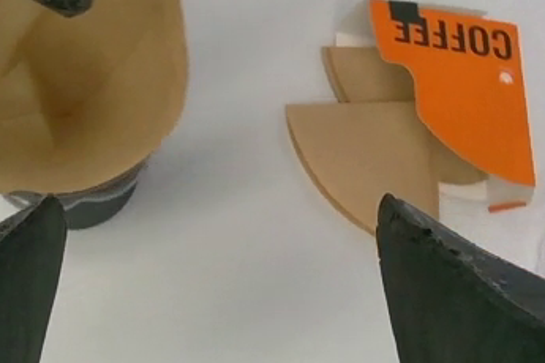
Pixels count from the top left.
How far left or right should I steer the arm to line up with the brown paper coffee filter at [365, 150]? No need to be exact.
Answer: Right 0.10m.
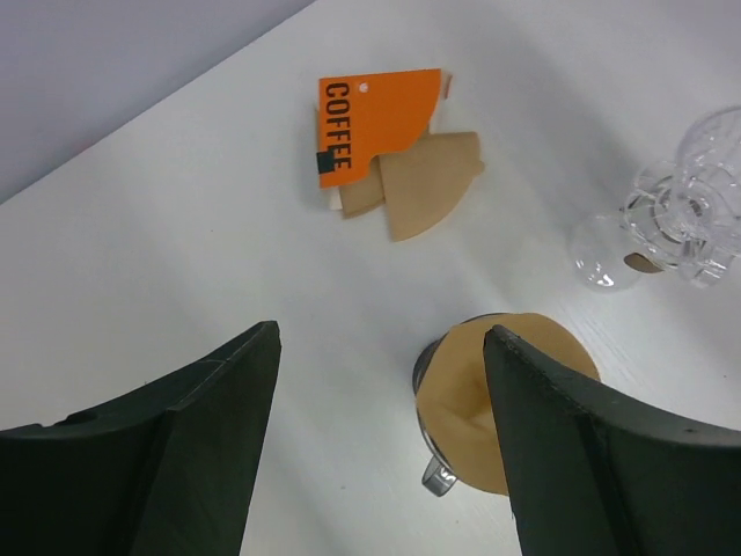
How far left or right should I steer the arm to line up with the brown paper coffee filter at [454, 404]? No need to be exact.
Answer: Right 0.04m.
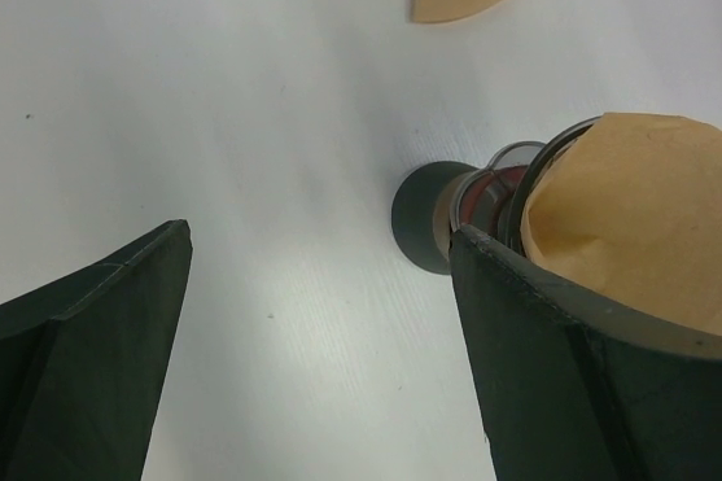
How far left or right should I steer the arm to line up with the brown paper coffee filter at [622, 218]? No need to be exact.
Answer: Right 0.15m.
